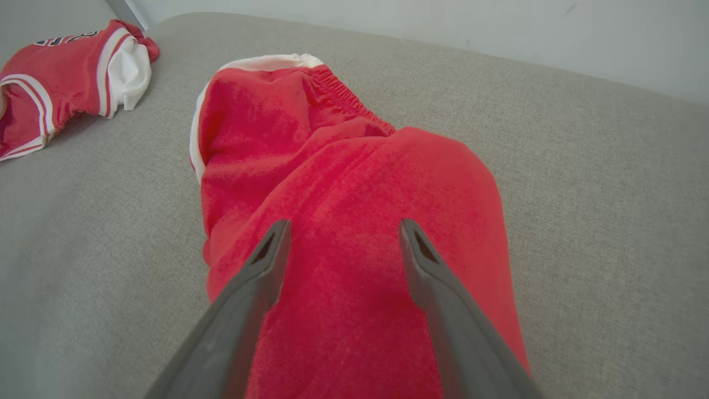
In the depth comparison of the spot at pixel (275,207) and the spot at pixel (221,41), the closer one is the spot at pixel (275,207).
The distance separating the spot at pixel (221,41) and the spot at pixel (114,54) is roughly 0.117 m.
From the look of it, the spot at pixel (201,183) is 0.164 m from the camera.
From where the picture was taken, the spot at pixel (152,250) is about 0.194 m away.
The spot at pixel (114,54) lies at roughly 0.278 m from the camera.
Looking at the spot at pixel (636,301) and the spot at pixel (160,60), what sits nearer the lens is the spot at pixel (636,301).
The vector from the spot at pixel (636,301) to the spot at pixel (152,250) has a length of 0.306 m.
